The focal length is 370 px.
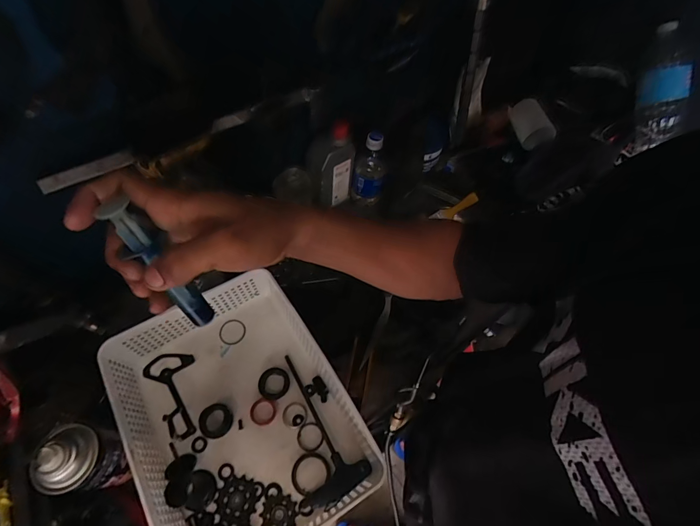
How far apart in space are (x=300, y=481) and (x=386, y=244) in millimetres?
346

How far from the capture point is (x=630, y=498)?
0.196 metres

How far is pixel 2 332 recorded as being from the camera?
0.517 metres

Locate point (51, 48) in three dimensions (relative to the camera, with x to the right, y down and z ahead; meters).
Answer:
(-0.285, -0.205, 0.353)

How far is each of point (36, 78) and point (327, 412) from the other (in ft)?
1.654

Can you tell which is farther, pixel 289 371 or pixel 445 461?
pixel 289 371

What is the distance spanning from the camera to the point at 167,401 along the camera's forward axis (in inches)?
20.55

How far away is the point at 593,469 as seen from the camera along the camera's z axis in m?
0.214

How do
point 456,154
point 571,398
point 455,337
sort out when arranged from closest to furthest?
1. point 571,398
2. point 455,337
3. point 456,154

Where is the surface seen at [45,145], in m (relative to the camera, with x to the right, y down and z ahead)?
(-0.325, -0.125, 0.394)

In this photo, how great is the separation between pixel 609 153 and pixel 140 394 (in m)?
0.972

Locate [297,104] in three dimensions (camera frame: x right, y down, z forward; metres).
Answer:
(-0.080, -0.241, 0.564)

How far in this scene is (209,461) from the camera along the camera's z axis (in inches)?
19.28

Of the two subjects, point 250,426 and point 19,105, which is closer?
point 19,105

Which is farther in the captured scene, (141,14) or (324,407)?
(324,407)

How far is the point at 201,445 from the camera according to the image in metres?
0.498

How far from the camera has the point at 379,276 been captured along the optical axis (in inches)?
14.74

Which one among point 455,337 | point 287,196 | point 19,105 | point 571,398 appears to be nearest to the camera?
point 571,398

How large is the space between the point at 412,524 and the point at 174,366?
1.278ft

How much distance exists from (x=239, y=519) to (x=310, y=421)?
14.1 centimetres

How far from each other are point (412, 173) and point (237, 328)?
1.387 feet

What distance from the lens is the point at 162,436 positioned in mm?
500

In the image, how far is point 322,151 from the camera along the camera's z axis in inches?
25.78
